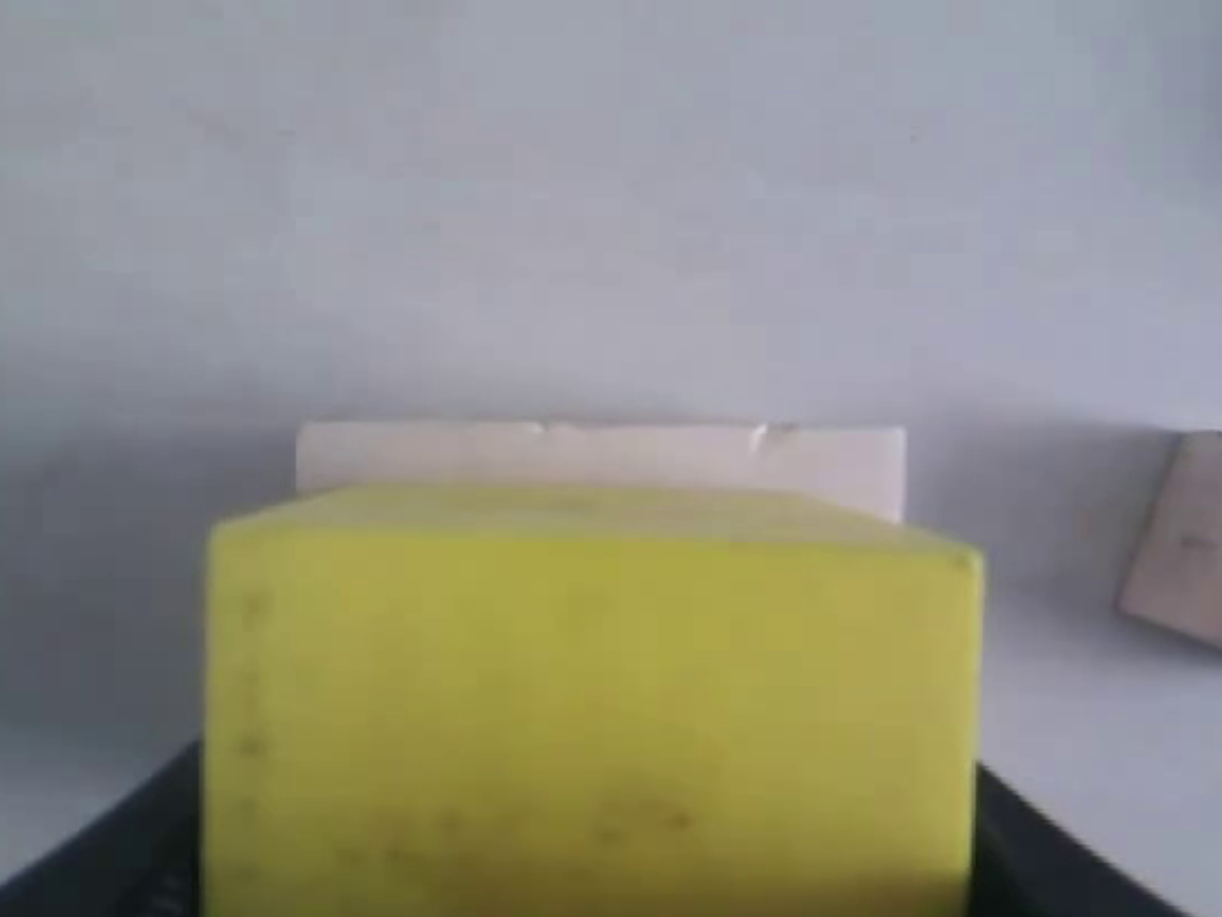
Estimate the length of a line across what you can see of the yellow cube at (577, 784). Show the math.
Real size ≈ 5.6 cm
Edge pixels: (206, 784), (972, 784)
Apparent size = 972 - 206 = 766 px
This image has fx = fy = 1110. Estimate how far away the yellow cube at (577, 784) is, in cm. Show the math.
Depth = focal length × real size / apparent size = 1110 × 5.6 / 766 = 8.1 cm
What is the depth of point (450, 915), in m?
0.08
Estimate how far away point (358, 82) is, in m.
0.21
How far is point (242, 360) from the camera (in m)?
0.22
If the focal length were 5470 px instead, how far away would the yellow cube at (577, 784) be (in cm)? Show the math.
Depth = focal length × real size / apparent size = 5470 × 5.6 / 766 = 40.0 cm
